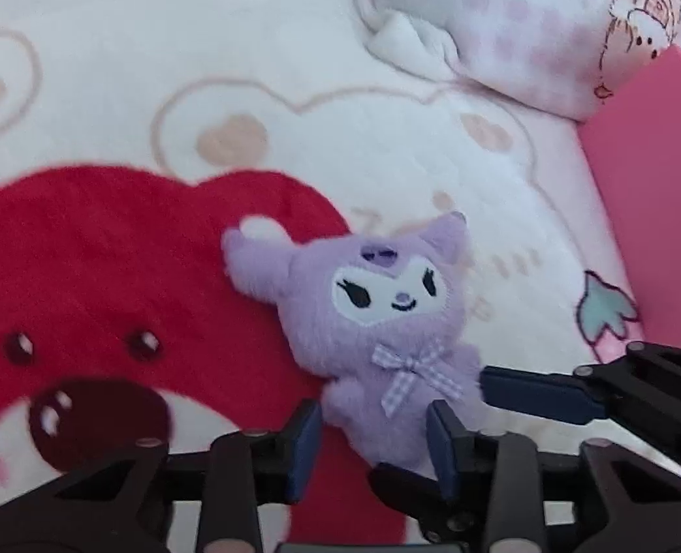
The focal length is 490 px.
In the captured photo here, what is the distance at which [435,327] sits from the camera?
172 millimetres

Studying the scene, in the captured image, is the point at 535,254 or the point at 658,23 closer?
the point at 535,254

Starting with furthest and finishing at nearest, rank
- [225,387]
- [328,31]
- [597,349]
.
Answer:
1. [328,31]
2. [597,349]
3. [225,387]

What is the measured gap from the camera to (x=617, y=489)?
2.70 inches

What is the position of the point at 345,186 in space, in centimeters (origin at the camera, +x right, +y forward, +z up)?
(0.2, 23.3, 4.3)

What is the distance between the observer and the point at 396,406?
0.157 m

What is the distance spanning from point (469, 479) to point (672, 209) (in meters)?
0.242

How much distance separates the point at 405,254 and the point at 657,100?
0.214 metres

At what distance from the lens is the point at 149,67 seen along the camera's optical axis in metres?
0.217

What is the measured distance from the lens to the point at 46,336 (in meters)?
0.158

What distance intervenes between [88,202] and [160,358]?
73 mm

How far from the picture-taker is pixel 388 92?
266mm

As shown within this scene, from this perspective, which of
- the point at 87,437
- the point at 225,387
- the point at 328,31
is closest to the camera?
the point at 87,437

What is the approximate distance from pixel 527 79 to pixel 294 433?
0.275 m

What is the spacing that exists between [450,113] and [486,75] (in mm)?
39

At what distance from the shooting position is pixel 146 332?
0.173 meters

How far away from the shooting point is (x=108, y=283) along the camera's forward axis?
0.574 ft

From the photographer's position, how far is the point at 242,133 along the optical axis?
22.3 cm

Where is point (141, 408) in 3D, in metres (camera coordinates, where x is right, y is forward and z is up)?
(-0.072, 0.161, -0.047)

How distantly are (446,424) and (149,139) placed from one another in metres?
0.173

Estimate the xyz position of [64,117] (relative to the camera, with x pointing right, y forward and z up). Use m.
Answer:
(-0.128, 0.192, 0.075)

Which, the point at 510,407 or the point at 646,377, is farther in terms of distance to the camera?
the point at 510,407

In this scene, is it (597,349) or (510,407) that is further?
(597,349)
